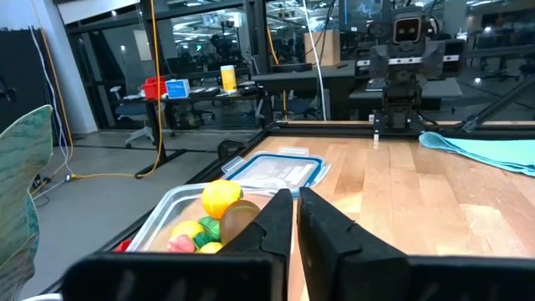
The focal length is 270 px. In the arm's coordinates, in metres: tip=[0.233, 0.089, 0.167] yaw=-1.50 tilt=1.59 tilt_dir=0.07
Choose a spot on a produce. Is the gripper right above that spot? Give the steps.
Produce: at (219, 199)
Where the gripper would land: below the picture
Gap right in the picture ≈ -0.086 m
Gap up in the picture ≈ 0.214 m
Picture right, in the arm's axes = (cos(yaw), sin(yaw)) = (cos(-1.50), sin(-1.50)) = (0.071, -0.997)
Picture up, in the arm's axes = (-sin(yaw), cos(yaw)) = (0.997, 0.071)
Move = gap right × picture right + gap up × picture up = -0.086 × (0.071, -0.997) + 0.214 × (0.997, 0.071) = (0.207, 0.101) m
New position = tip + move = (0.233, 0.089) + (0.207, 0.101) = (0.440, 0.190) m
Distance to move = √(0.207² + 0.101²) = 0.230 m
Lined up (within 0.02 m)? 0.230 ≥ 0.02, so no
